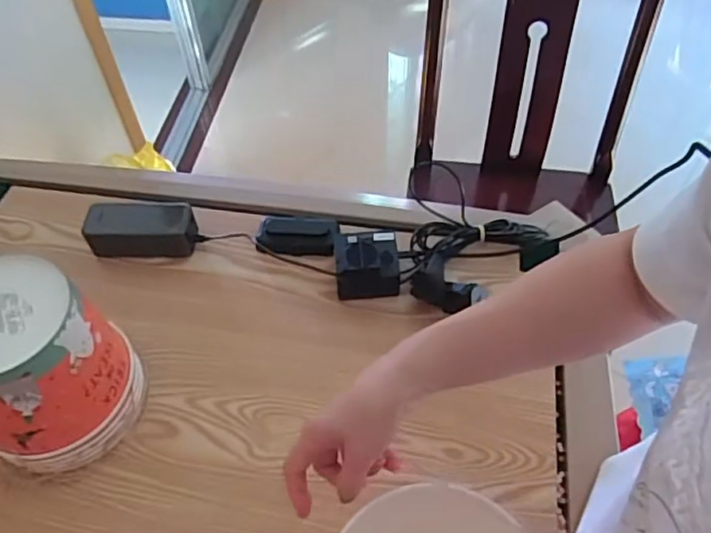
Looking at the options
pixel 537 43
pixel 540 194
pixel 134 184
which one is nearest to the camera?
pixel 134 184

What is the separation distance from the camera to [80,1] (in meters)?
1.528

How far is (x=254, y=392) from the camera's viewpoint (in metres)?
0.703

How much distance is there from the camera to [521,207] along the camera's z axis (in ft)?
4.783

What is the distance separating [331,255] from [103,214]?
0.290 metres

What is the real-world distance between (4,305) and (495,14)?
2.522 meters

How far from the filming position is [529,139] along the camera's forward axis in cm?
136.6

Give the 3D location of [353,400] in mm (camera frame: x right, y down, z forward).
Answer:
(-2, 97, 454)

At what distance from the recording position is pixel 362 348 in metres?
0.736

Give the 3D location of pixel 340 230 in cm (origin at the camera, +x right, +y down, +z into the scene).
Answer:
(-2.0, -4.8, 84.2)

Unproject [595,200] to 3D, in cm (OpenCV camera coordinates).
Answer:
(55.3, -15.1, 143.9)

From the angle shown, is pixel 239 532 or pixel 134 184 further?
pixel 134 184

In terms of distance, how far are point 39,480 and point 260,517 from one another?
0.223 metres

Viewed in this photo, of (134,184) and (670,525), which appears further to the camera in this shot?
(134,184)

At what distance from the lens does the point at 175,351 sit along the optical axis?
73.6 centimetres

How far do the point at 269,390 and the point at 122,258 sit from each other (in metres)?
0.274

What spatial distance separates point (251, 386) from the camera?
708mm

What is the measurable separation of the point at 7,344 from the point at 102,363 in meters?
0.089

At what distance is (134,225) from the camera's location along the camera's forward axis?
0.787 metres

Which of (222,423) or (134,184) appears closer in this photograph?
(222,423)

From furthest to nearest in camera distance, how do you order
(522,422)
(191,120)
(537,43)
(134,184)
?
(191,120) → (537,43) → (134,184) → (522,422)

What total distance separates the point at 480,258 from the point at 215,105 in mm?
1818

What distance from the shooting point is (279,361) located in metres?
0.726
